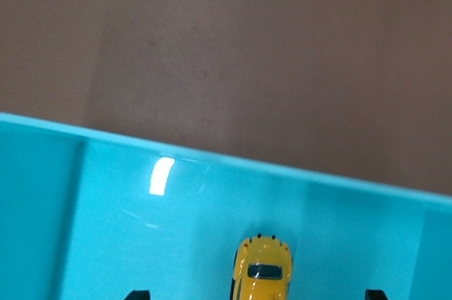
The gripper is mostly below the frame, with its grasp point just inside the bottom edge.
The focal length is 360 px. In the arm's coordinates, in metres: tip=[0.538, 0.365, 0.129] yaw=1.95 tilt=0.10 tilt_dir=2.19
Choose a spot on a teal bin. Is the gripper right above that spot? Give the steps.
Teal bin: at (94, 216)
Spot straight below the gripper: (253, 225)
Offset right in the picture ≈ -0.124 m
Offset up in the picture ≈ 0.012 m
Picture right, in the arm's axes = (cos(yaw), sin(yaw)) = (cos(1.95), sin(1.95)) = (-0.370, 0.929)
Picture up, in the arm's axes = (-sin(yaw), cos(yaw)) = (-0.929, -0.370)
Move = offset right * picture right + offset up * picture up = -0.124 * (-0.370, 0.929) + 0.012 * (-0.929, -0.370) = (0.035, -0.120) m
Goal = tip + move = (0.538, 0.365) + (0.035, -0.120) = (0.573, 0.245) m
Distance to move = sqrt(0.035^2 + (-0.120)^2) = 0.125 m
Lined up (within 0.02 m)? 0.125 >= 0.02, so no
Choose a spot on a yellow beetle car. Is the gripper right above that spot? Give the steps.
Yellow beetle car: at (262, 270)
Spot straight below the gripper: (253, 225)
Offset right in the picture ≈ 0.006 m
Offset up in the picture ≈ -0.024 m
Picture right, in the arm's axes = (cos(yaw), sin(yaw)) = (cos(1.95), sin(1.95)) = (-0.370, 0.929)
Picture up, in the arm's axes = (-sin(yaw), cos(yaw)) = (-0.929, -0.370)
Move = offset right * picture right + offset up * picture up = 0.006 * (-0.370, 0.929) + (-0.024) * (-0.929, -0.370) = (0.020, 0.014) m
Goal = tip + move = (0.538, 0.365) + (0.020, 0.014) = (0.558, 0.379) m
Distance to move = sqrt(0.020^2 + 0.014^2) = 0.024 m
Lined up (within 0.02 m)? 0.024 >= 0.02, so no
